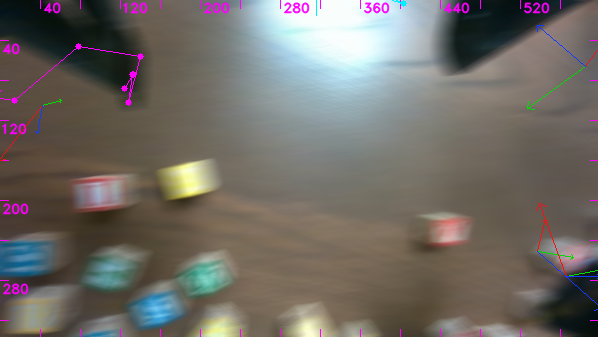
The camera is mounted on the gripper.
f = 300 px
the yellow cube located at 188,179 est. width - 3 cm
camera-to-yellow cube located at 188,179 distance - 29 cm
